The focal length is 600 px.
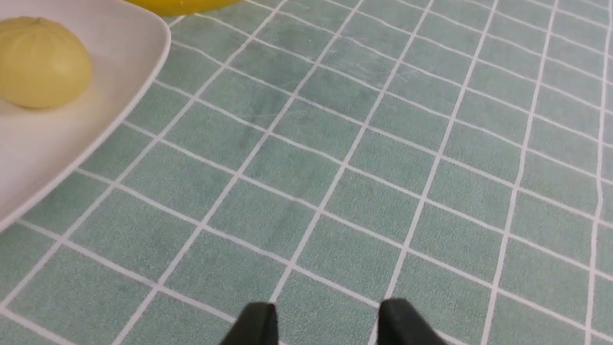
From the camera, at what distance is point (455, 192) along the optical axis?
34.3 cm

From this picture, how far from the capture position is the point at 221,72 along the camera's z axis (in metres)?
0.378

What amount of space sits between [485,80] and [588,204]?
11.7 centimetres

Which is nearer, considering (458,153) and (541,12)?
(458,153)

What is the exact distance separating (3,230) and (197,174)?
98 millimetres

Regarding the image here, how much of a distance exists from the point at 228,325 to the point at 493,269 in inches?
5.52

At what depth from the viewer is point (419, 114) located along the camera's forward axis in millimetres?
387

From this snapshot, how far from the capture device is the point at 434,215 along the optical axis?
328mm

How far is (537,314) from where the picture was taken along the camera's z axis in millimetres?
294

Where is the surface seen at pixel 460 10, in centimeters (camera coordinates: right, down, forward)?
(12.5, -13.0, 49.1)

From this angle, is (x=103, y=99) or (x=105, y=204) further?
(x=103, y=99)

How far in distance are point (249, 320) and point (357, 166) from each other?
24.1 centimetres

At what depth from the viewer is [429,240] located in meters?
0.314

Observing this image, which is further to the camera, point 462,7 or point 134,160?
point 462,7

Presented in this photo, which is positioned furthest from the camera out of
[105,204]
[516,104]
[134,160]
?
[516,104]

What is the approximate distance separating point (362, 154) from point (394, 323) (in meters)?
0.251

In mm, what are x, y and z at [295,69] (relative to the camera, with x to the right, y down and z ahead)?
(-7, -68, 396)

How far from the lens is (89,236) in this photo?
275 mm

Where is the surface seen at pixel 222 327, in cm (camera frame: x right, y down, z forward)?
(-3.6, 6.7, 25.7)

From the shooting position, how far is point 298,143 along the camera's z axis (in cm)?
34.6

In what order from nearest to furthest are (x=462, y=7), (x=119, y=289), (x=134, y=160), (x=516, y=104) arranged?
(x=119, y=289), (x=134, y=160), (x=516, y=104), (x=462, y=7)

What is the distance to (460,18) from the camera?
0.482 meters

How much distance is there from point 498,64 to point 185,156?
0.825ft
